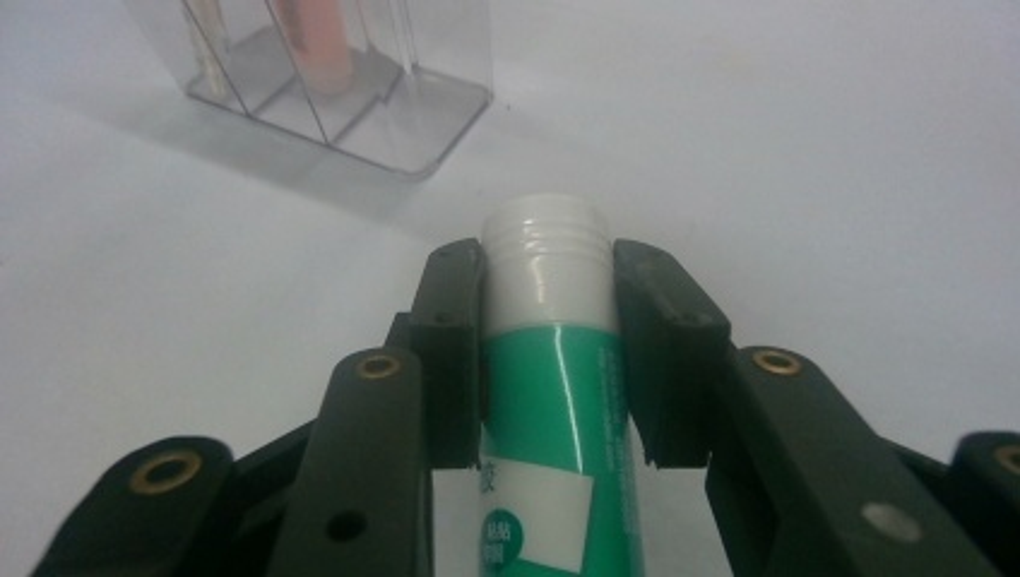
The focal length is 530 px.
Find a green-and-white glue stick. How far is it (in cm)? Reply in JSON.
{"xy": [556, 465], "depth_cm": 8.0}
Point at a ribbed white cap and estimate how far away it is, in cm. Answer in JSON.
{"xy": [547, 246], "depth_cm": 9.9}
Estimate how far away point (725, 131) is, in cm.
20.0
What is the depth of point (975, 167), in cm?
18.5
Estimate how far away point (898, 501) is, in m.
0.051
